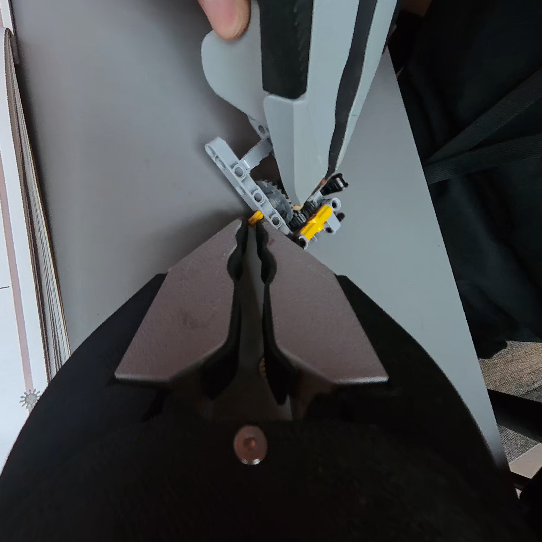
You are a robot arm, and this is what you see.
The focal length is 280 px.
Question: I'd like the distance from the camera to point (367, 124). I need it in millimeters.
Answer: 220 mm

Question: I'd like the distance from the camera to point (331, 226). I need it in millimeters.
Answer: 170 mm

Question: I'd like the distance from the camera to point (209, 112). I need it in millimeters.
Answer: 160 mm

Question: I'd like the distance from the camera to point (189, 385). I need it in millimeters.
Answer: 67 mm

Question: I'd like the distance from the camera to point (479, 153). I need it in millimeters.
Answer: 211 mm

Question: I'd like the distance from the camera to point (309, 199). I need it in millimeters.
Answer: 157 mm

